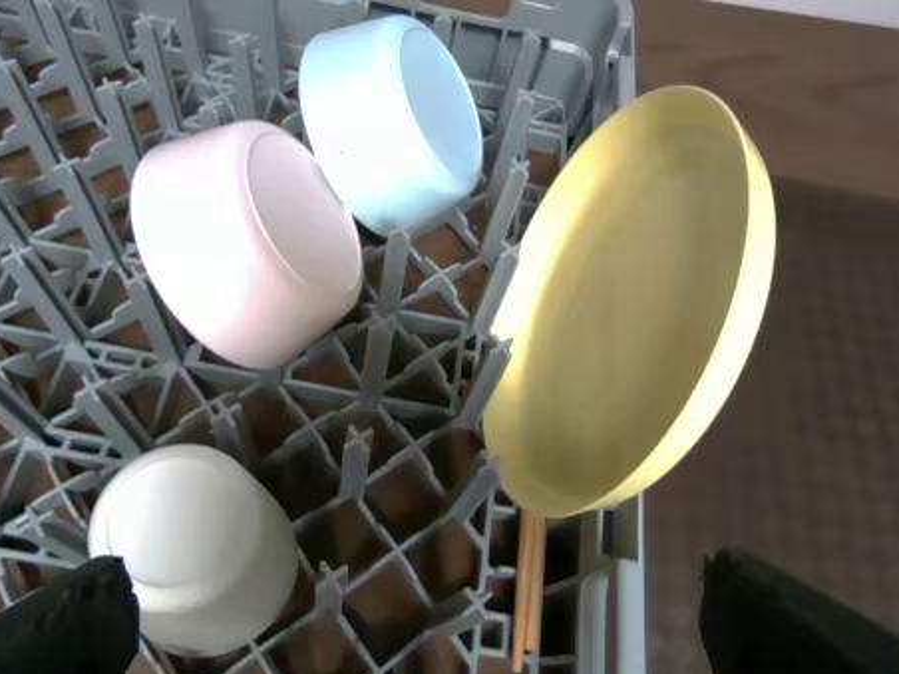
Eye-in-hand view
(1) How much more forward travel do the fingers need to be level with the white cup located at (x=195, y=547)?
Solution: around 9.0 cm
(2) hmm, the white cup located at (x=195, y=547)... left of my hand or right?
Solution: left
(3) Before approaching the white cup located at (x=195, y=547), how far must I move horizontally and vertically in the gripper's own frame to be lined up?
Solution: left: 6.9 cm, down: 7.5 cm
